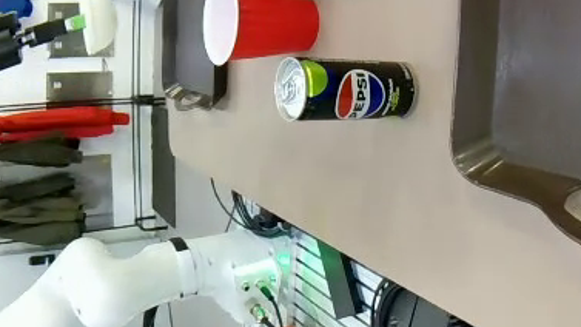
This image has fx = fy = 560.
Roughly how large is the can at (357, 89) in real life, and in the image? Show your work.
Real span: about 12.2 cm
Endpoints: (275, 89), (415, 89)
Span in the image = 415 - 275 = 140 px
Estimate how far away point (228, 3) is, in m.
0.567
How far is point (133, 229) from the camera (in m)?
4.824
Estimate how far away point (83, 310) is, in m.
0.858
